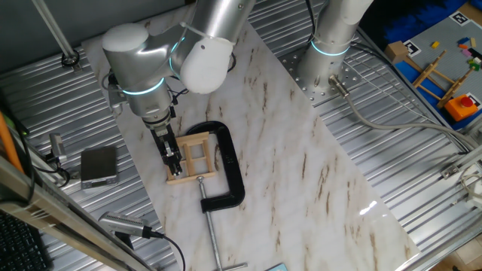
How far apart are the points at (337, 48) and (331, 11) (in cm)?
13.1
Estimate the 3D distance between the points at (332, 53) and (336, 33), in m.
0.09
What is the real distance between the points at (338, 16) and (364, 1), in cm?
7.4
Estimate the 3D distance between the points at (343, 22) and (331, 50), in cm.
11.1
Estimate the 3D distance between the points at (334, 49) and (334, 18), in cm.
11.5
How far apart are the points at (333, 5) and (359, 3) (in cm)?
7.0
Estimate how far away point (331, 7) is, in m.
0.94
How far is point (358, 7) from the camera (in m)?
0.91
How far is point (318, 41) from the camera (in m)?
1.06
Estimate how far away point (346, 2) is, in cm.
88.1
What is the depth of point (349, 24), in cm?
96.7
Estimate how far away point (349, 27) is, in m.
0.98
